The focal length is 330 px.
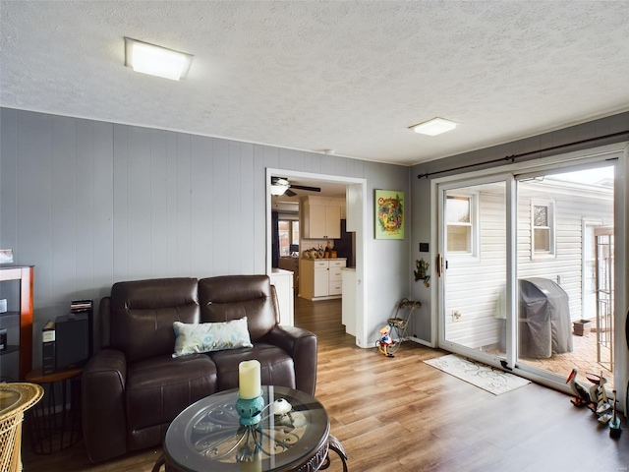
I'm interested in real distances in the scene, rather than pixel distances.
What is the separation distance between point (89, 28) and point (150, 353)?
2.15 meters

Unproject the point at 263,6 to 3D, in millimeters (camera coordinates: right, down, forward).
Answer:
(-219, -994, 1423)

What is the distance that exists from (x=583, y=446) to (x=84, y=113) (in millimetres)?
4414

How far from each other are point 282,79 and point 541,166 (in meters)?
2.67

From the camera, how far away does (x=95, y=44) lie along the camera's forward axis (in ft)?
5.61

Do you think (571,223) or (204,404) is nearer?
(204,404)

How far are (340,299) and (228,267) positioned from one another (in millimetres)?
4589

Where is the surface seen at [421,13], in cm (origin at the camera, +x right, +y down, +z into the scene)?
(48, -100, 147)

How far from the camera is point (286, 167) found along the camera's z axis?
3754mm

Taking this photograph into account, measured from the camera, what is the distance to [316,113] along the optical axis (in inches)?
106

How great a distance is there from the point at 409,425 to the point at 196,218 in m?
2.59

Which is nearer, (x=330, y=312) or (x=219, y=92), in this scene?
(x=219, y=92)

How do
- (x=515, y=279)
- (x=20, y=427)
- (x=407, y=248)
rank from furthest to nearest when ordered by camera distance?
(x=407, y=248), (x=515, y=279), (x=20, y=427)

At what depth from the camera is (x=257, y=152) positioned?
11.7ft

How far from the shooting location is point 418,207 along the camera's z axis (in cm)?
454

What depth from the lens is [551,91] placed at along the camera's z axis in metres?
2.29

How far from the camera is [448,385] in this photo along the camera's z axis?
3146 millimetres

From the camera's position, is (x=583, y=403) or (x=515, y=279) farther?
(x=515, y=279)

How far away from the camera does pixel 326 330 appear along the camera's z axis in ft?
16.6

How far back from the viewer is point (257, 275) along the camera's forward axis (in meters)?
3.28

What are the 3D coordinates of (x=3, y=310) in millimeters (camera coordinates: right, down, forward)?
(-2262, 540, 2389)

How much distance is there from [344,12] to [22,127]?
2666 millimetres

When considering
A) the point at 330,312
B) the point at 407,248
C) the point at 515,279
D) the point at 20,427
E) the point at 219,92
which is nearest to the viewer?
the point at 20,427
